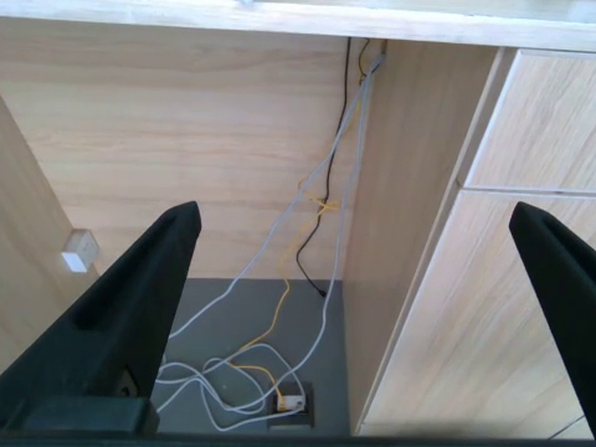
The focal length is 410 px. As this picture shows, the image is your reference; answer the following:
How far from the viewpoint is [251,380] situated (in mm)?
1096

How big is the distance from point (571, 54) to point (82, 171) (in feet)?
3.359

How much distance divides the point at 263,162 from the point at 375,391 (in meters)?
0.551

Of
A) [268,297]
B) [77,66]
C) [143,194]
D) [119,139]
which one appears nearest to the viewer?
[77,66]

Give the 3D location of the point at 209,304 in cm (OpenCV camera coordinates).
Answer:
(-25.1, 23.8, 123.8)

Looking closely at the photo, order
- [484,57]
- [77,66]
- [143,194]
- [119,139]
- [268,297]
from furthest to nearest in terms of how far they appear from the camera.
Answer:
[268,297]
[143,194]
[119,139]
[77,66]
[484,57]

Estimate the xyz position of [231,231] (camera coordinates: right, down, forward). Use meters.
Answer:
(-0.174, 0.026, 1.154)

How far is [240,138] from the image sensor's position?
37.35 inches

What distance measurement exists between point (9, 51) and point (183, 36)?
328 mm

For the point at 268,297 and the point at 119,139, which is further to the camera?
the point at 268,297

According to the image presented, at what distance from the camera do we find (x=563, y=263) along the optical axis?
0.335 ft

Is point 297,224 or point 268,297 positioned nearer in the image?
point 297,224

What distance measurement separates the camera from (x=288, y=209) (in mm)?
1088

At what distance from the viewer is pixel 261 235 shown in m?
1.161

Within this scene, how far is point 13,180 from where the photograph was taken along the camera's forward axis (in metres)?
0.941

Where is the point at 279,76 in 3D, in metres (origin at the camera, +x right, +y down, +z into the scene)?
(-0.033, -0.286, 0.842)

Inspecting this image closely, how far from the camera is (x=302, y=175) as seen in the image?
1010 millimetres

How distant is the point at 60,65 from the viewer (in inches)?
33.76

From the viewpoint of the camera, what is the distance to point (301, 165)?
3.245 feet

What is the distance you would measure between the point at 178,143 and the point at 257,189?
0.208 metres

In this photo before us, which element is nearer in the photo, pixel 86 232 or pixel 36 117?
pixel 36 117

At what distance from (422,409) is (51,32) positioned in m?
0.965

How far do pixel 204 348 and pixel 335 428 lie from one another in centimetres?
40.4
